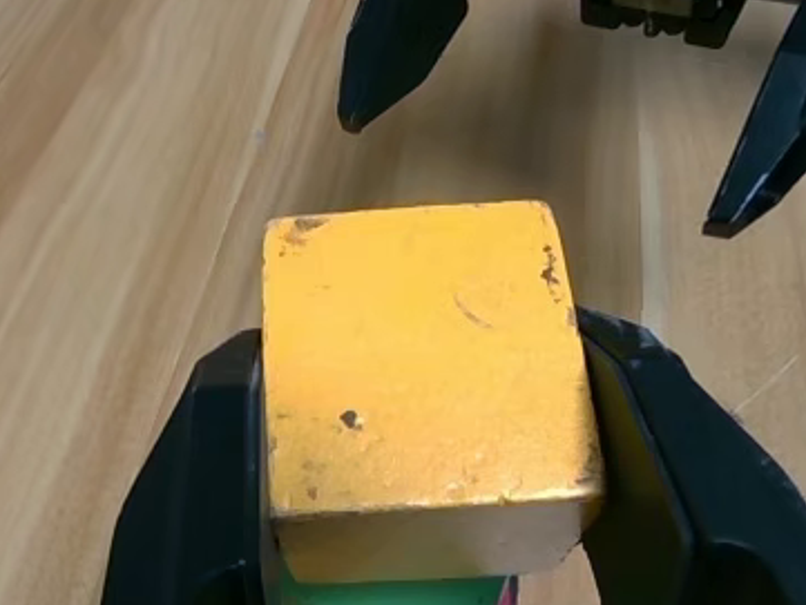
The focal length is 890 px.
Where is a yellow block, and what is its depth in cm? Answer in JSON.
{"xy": [434, 443], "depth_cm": 10.0}
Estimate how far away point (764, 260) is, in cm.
28.2
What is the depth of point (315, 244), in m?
0.11
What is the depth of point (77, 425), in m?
0.26
